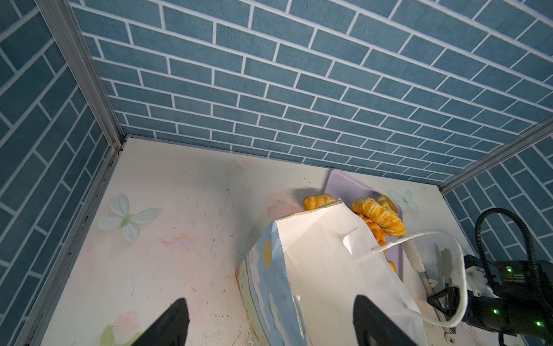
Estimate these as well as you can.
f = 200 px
From the camera, how far is the spot at pixel 458,238 in cm? -> The distance from the camera to the spot at pixel 458,238 comes out to 71.0 centimetres.
At what distance from the camera does the spot at pixel 466,119 appear in cm? -> Along the camera's viewing axis, the spot at pixel 466,119 is 60.3 centimetres out.
How far does the spot at pixel 278,169 sit from the spot at pixel 458,238 in cm? -> A straight line from the spot at pixel 458,238 to the spot at pixel 278,169 would be 68.6 centimetres long.
For the log: distance between the spot at pixel 248,58 and the spot at pixel 113,243 in cm? -> A string stretched from the spot at pixel 248,58 to the spot at pixel 113,243 would measure 44.8 centimetres.
Compute the depth of the spot at pixel 500,142 in camera coordinates. In cm, please. -> The spot at pixel 500,142 is at a depth of 69.5 centimetres.
Check: the spot at pixel 113,243 nearer than 80 centimetres to camera? Yes or no? -> Yes.
Between the spot at pixel 248,58 and the spot at pixel 330,121, what's closest to the camera? -> Between the spot at pixel 248,58 and the spot at pixel 330,121, the one closer to the camera is the spot at pixel 248,58.
What's the distance from my viewpoint to the spot at pixel 278,169 in cm? -> From the lens, the spot at pixel 278,169 is about 62.7 centimetres away.
